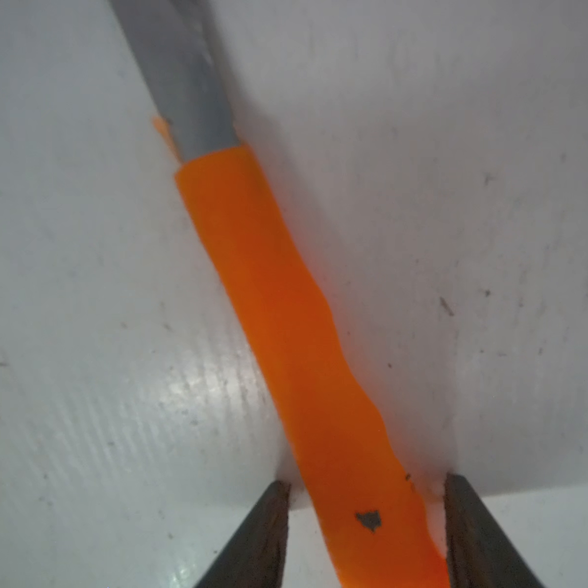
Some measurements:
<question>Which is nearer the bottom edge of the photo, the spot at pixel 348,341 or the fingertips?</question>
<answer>The fingertips.</answer>
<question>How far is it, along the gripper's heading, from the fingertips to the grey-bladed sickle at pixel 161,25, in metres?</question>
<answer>0.007 m.</answer>
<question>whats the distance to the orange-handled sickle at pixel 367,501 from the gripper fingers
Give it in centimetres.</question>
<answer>1.4 cm.</answer>
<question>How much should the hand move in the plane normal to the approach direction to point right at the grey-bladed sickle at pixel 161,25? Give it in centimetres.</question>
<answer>Left by 3.4 cm, up by 10.2 cm.</answer>
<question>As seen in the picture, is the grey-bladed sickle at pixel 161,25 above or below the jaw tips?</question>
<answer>Above.</answer>
